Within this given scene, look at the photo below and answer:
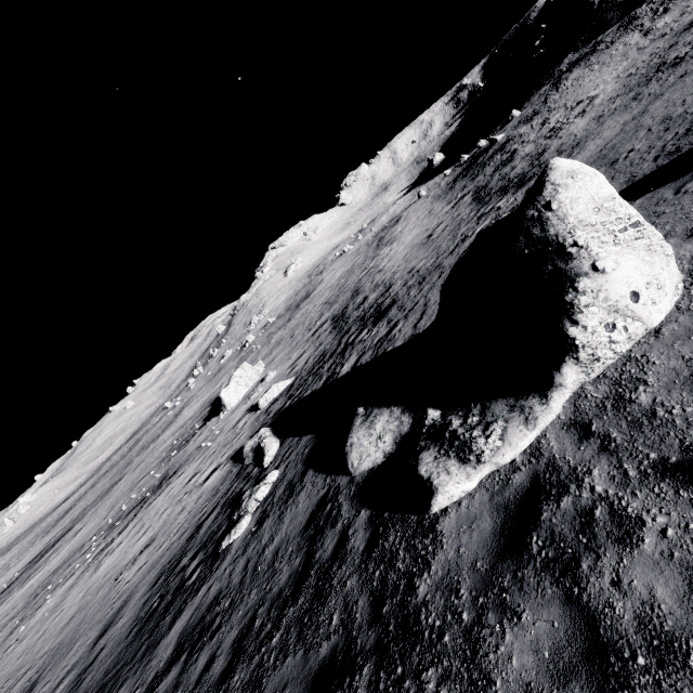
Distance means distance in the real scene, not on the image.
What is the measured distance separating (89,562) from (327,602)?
25633 mm

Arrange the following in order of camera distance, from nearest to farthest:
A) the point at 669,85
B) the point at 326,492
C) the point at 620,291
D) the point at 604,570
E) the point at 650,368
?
the point at 604,570
the point at 650,368
the point at 620,291
the point at 326,492
the point at 669,85

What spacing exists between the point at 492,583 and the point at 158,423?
243ft

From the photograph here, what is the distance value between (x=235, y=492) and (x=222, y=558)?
4.23 m

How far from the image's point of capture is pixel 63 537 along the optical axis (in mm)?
37562

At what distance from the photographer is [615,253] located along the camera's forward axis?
573 cm

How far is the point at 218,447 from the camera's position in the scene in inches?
954

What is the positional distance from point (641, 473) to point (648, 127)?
1570 cm

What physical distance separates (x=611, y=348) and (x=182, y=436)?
41.0m

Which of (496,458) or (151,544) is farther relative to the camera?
(151,544)

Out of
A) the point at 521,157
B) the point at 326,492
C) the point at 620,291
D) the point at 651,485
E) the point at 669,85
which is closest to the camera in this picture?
the point at 651,485

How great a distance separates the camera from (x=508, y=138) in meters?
40.8

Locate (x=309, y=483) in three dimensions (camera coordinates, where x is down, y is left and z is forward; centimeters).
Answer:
(420, 115, 1063)

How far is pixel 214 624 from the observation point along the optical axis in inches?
342

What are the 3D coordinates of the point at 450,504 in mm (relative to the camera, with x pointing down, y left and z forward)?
(2670, -1771, 5871)

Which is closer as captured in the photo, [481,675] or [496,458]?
[481,675]

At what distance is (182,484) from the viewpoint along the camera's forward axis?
904 inches

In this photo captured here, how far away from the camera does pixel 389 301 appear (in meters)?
22.5

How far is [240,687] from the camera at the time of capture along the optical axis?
252 inches

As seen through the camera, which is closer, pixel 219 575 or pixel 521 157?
pixel 219 575

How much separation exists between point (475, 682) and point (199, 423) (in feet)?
126

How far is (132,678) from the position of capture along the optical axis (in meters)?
9.48

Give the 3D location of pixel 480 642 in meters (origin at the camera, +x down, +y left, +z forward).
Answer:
(3.40, -1.54, 3.98)
